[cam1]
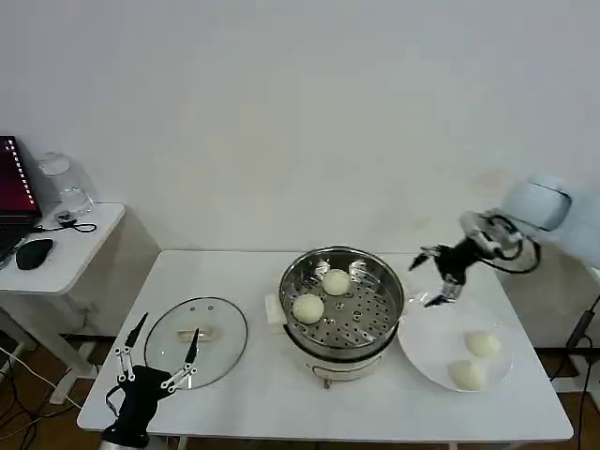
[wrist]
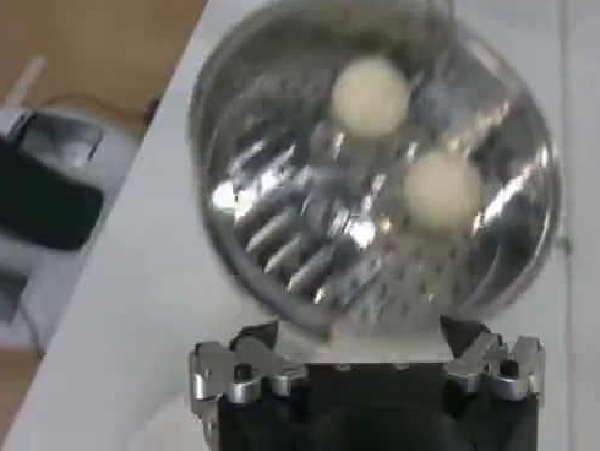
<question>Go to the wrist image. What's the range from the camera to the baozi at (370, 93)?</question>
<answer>13.9 inches.</answer>
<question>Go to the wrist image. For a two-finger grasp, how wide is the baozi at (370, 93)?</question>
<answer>2.8 inches.</answer>
